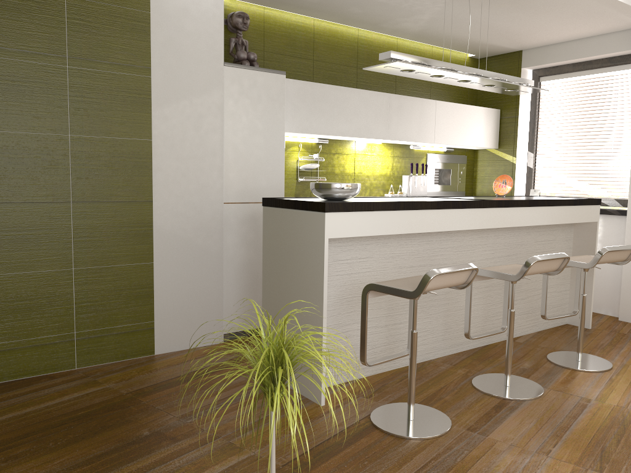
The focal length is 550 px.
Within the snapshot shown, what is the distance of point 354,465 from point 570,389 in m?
1.68

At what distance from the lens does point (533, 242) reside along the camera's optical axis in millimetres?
4483

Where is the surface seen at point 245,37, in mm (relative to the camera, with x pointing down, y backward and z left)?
(-1651, -4541, 581)

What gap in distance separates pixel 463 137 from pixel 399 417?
369 cm

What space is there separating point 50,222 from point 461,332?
290 centimetres

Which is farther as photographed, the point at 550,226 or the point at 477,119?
the point at 477,119

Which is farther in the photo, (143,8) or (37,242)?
(143,8)

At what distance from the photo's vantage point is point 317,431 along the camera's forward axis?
8.99 ft

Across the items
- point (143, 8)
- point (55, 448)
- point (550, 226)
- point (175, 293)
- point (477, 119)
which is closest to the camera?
point (55, 448)

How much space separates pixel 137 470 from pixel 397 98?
13.0ft

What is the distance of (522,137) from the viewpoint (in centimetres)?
602

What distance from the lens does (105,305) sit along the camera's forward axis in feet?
11.9

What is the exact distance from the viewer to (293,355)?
163 centimetres

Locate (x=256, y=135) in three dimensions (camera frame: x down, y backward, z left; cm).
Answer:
(-77, -416, 45)

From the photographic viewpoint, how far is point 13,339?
3.31m

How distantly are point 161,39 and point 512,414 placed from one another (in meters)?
3.19

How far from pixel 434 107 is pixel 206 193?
268cm

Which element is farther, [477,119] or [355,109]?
[477,119]

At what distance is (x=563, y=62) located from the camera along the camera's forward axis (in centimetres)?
556

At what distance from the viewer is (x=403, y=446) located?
102 inches

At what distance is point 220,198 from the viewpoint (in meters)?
4.04

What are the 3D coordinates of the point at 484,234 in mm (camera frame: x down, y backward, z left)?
(-12, -4083, -1259)

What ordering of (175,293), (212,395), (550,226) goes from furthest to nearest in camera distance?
(550,226) > (175,293) > (212,395)
